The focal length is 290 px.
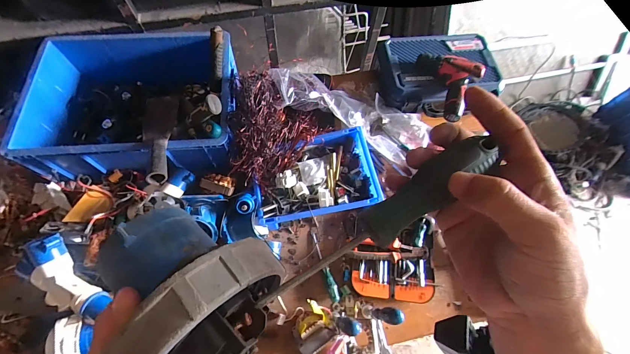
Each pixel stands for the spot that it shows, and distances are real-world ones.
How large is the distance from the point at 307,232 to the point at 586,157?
1.75 m

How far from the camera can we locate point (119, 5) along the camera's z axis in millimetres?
755

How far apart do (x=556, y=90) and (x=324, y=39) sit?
63.35 inches

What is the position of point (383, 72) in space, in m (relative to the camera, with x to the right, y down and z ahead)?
(0.220, -0.335, 0.943)

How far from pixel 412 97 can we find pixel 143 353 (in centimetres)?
88.0

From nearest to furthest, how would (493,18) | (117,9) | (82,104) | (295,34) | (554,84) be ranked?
(117,9) < (82,104) < (295,34) < (493,18) < (554,84)

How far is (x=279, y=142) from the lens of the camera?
2.445ft

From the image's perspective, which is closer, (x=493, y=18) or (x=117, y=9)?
(x=117, y=9)

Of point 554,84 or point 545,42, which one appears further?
point 554,84

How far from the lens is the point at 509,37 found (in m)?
1.64

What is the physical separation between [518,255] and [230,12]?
3.096 feet

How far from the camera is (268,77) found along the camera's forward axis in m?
0.81

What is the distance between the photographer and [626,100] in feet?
5.64

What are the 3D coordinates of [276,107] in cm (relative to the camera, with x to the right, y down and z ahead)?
(-10.3, -18.7, 79.4)

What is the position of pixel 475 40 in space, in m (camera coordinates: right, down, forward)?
(0.519, -0.442, 0.951)

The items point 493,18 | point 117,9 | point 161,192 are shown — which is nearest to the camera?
point 161,192

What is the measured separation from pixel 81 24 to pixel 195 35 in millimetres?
313

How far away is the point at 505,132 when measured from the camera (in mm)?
199

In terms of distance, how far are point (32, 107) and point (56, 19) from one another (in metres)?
0.28

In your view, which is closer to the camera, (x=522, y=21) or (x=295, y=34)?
(x=295, y=34)

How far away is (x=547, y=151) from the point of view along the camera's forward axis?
168.7 centimetres

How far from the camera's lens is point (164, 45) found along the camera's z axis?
0.82 metres

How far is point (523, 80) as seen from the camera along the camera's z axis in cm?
178.3
